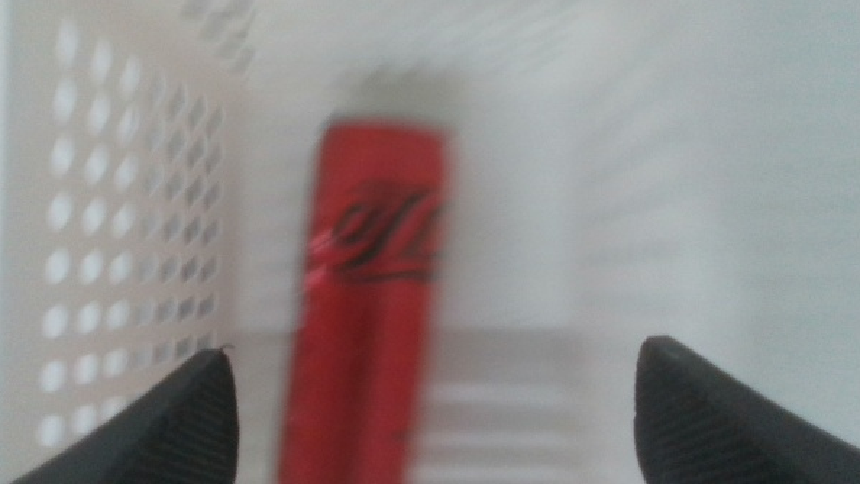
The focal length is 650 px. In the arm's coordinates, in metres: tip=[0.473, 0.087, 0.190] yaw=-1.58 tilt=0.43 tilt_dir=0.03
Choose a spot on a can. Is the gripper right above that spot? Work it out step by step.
Can: pixel (371, 296)
Going straight down, the gripper lands at: (435, 333)
Error right in the picture ~ -0.022 m
Error up in the picture ~ 0.014 m
Picture right, in the arm's axes = (cos(yaw), sin(yaw)) = (cos(-1.58), sin(-1.58)) = (-0.009, -1.000)
Picture up, in the arm's axes = (-sin(yaw), cos(yaw)) = (1.000, -0.009)
Move = error right * picture right + error up * picture up = -0.022 * (-0.009, -1.000) + 0.014 * (1.000, -0.009) = (0.014, 0.022) m
Goal = tip + move = (0.473, 0.087) + (0.014, 0.022) = (0.487, 0.109) m
Length of the move = sqrt(0.014**2 + 0.022**2) = 0.026 m
Lined up (within 0.02 m)? 0.026 >= 0.02, so no
